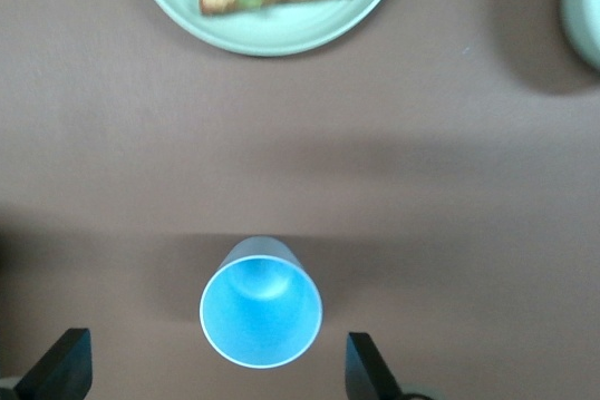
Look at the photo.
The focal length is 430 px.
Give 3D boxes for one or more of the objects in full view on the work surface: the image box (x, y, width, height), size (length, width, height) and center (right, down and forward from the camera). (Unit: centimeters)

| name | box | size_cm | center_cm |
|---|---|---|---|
| blue plastic cup | [200, 236, 122, 133] | [7.9, 7.5, 7.3] | [-2.8, 6.7, 32.0] |

